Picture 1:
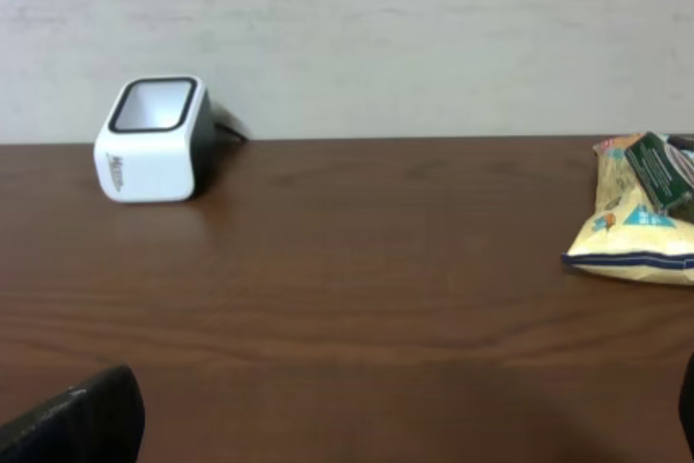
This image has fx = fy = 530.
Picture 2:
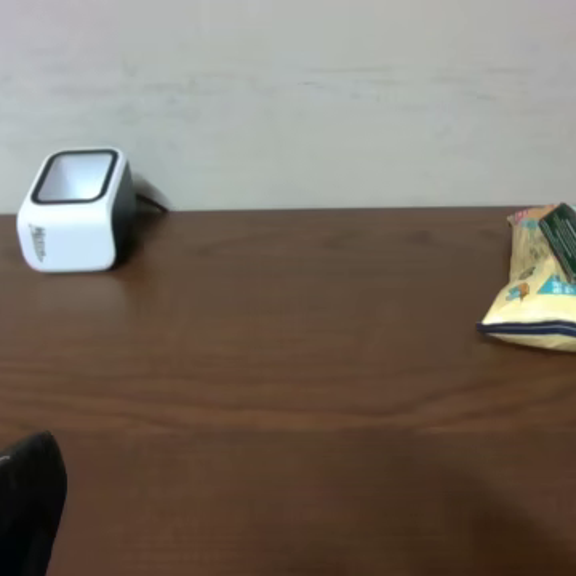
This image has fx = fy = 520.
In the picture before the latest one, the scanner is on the left.
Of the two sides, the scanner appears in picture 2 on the left.
